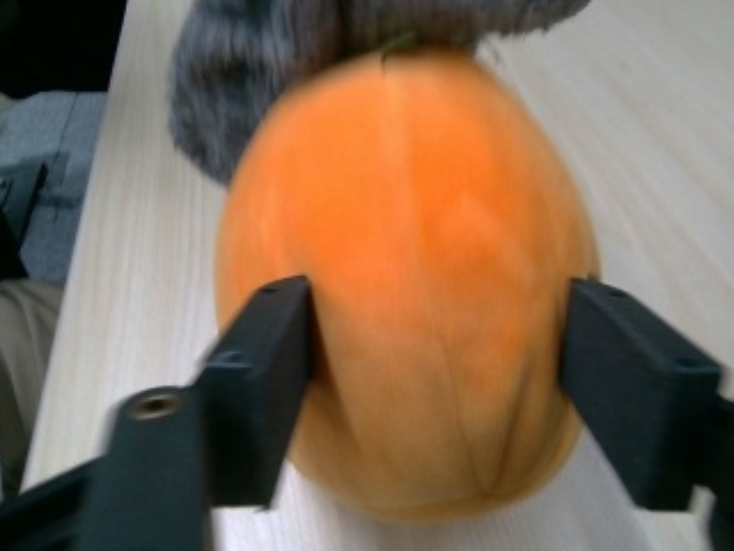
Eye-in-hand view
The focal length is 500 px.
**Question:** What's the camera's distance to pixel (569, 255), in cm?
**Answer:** Approx. 10.5 cm

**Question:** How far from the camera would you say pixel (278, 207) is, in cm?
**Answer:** Approx. 10.4 cm

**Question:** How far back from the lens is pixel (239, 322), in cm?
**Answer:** Approx. 8.0 cm

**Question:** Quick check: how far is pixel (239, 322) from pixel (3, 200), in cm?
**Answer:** Approx. 144.9 cm

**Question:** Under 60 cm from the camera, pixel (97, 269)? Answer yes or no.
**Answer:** Yes

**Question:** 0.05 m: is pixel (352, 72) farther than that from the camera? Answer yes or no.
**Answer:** Yes

